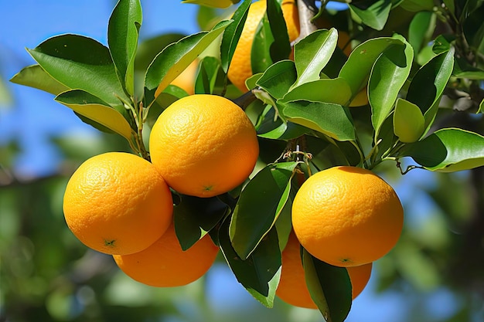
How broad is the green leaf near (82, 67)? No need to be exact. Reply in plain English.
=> The estimated width of the green leaf near (82, 67) is 4 cm.
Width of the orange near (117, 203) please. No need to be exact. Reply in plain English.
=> A gripper closing on the orange near (117, 203) needs an opening of about 7 cm.
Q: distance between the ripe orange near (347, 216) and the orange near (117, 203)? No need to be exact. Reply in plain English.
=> A string stretched from the ripe orange near (347, 216) to the orange near (117, 203) would measure 15 cm.
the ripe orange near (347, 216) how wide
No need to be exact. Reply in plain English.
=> The width across the ripe orange near (347, 216) works out to 7 cm.
